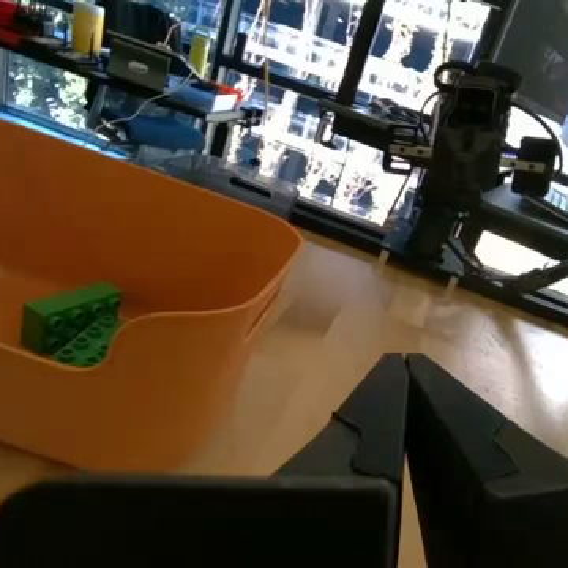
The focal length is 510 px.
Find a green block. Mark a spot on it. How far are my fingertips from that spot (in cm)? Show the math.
Where the fingertips would meet: at (405, 378), depth ~ 11.0 cm
Green block: at (60, 314), depth ~ 33.8 cm
Ahead = object depth - fingertip depth = 33.8 - 11.0 = 22.8 cm
Right of the fingertips ~ -20.8 cm
Down from the fingertips ~ -0.2 cm
Distance = sqrt(ahead**2 + right**2 + down**2) = sqrt(22.8**2 + (-20.8)**2 + (-0.2)**2) = 30.9 cm
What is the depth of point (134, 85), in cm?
193.7
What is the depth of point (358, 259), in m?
0.735
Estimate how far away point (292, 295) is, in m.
0.559
